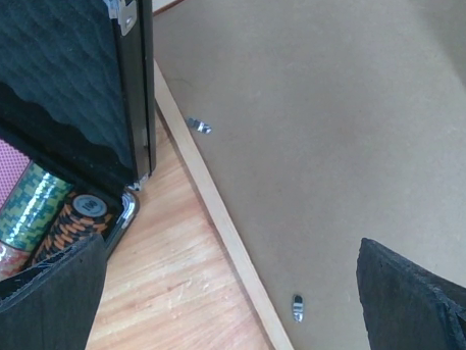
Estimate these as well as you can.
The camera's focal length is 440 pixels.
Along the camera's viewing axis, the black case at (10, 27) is 27.3 centimetres out.
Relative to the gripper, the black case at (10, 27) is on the left.
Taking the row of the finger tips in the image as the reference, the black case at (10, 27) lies above it.
